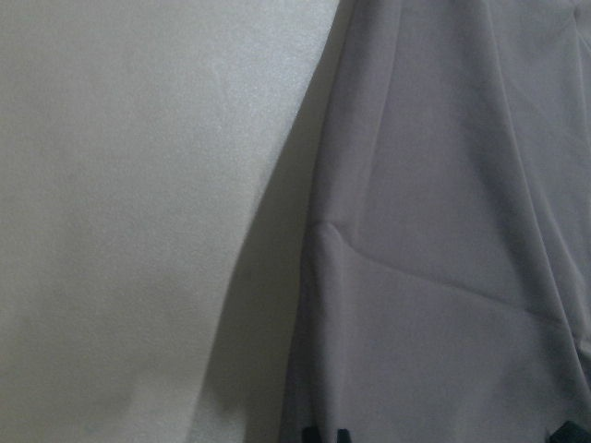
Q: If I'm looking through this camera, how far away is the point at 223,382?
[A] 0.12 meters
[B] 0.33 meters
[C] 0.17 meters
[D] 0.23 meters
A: C
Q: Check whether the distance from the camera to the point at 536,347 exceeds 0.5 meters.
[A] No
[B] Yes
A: A
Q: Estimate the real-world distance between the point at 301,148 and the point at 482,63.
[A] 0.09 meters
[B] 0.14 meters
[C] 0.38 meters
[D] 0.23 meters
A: B
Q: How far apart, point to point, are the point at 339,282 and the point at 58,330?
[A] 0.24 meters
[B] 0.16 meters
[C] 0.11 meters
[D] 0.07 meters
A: C
